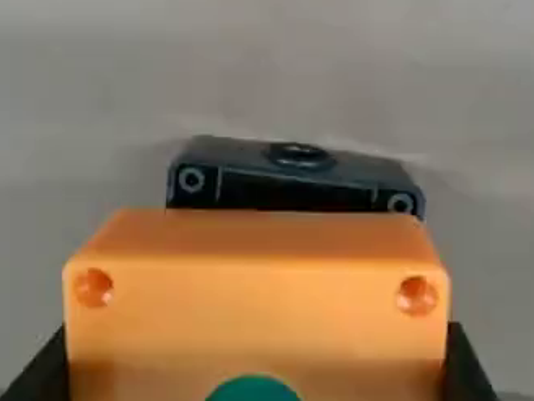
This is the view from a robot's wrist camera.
- Distance, please: fingertips to the orange box at (186,302).
[A] 11cm
[B] 7cm
[C] 4cm
[D] 20cm
- C
